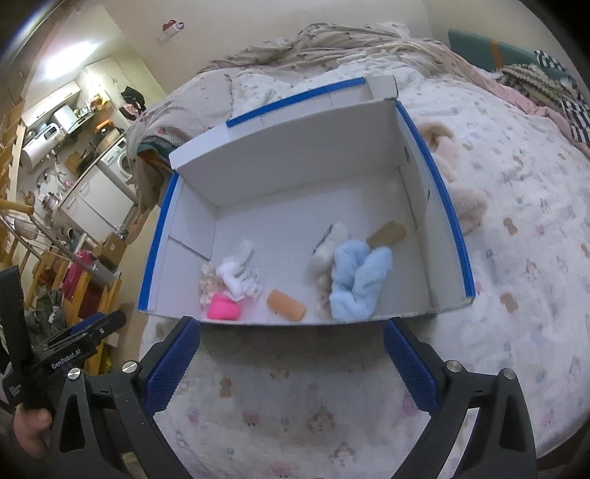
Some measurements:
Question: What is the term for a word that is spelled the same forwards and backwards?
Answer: A palindrome

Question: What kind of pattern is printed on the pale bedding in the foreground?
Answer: Small scattered cartoon-like figures

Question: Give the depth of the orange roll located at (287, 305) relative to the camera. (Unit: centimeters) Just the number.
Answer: 28

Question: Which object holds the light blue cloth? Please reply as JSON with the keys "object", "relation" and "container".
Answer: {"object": "light blue cloth", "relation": "in", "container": "white box with blue edges"}

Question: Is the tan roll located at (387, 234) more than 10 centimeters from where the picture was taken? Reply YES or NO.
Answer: YES

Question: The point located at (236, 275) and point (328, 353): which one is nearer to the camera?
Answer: point (328, 353)

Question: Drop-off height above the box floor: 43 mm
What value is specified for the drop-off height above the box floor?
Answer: The specified drop-off height is 43 mm.

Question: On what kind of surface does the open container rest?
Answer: The container rests on a bed covered with printed bedding.

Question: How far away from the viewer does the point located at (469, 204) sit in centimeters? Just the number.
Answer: 21

